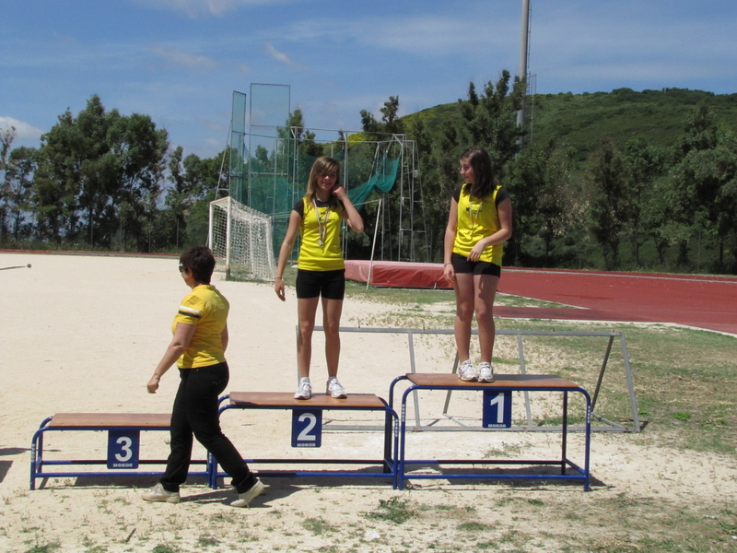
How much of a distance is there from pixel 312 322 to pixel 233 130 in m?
22.5

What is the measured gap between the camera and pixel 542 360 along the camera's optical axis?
979 centimetres

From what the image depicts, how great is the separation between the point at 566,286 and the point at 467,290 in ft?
76.5

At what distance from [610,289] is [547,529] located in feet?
75.2

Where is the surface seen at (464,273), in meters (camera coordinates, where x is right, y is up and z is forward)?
(0.64, 0.02, 5.12)

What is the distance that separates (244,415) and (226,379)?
96.6 inches

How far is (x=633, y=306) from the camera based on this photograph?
763 inches

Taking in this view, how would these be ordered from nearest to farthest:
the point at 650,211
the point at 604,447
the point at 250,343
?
the point at 604,447, the point at 250,343, the point at 650,211

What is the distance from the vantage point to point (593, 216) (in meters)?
41.2

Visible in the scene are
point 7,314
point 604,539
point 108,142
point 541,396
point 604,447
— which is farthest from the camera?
point 108,142

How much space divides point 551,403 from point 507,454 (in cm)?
207

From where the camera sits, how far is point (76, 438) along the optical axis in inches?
227

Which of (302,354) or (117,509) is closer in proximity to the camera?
(117,509)

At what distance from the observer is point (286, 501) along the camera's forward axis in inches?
175

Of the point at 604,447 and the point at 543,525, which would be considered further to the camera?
the point at 604,447

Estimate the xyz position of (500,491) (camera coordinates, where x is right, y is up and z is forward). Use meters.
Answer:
(0.82, -1.34, 4.78)

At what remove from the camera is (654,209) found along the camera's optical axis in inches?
1617

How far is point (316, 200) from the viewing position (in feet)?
16.7

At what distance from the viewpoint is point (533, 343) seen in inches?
449

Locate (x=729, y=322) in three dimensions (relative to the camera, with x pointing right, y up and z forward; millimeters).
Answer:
(7632, -965, 16219)

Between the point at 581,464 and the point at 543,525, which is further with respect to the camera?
the point at 581,464

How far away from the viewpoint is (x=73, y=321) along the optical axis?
12.1m

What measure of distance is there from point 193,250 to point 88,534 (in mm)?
1589
